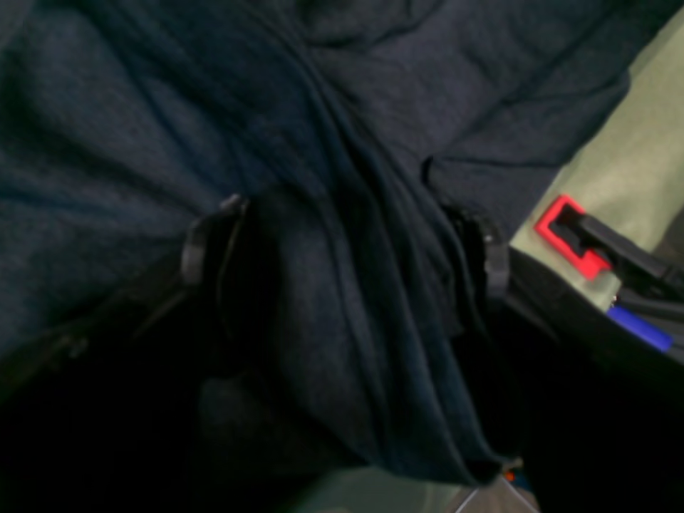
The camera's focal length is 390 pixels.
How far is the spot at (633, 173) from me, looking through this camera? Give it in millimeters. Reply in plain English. The camera is 152mm from the spot at (633, 173).
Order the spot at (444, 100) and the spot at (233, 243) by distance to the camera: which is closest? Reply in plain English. The spot at (233, 243) is in front.
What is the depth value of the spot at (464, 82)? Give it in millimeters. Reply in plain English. It's 115mm away.
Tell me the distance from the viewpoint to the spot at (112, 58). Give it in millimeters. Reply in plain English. It's about 102mm away.
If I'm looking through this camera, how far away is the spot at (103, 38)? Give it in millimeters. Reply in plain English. About 101mm from the camera.
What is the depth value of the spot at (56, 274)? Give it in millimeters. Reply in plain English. Maybe 103mm.
